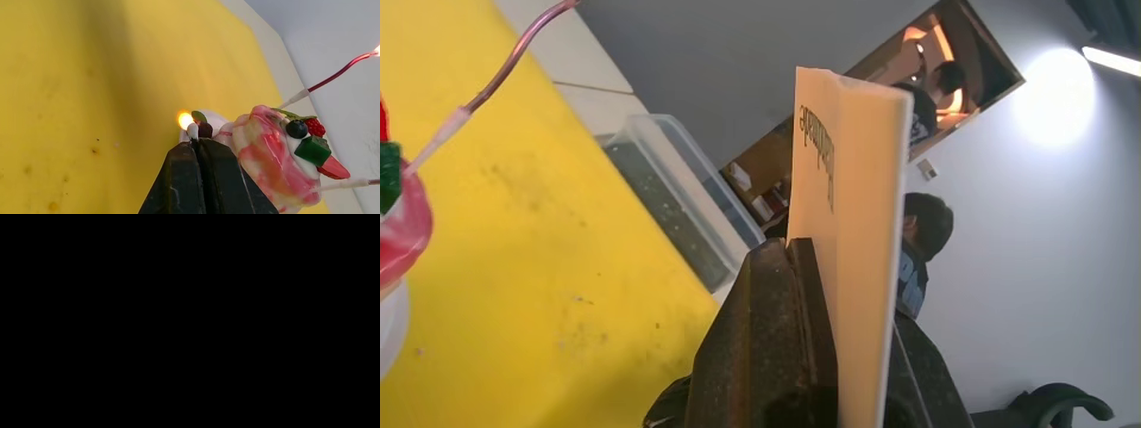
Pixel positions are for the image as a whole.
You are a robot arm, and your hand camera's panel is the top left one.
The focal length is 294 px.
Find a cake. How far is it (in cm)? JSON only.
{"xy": [272, 158], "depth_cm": 19.1}
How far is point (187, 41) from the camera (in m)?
0.334
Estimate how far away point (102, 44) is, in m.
0.218
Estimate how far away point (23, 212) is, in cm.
12.7
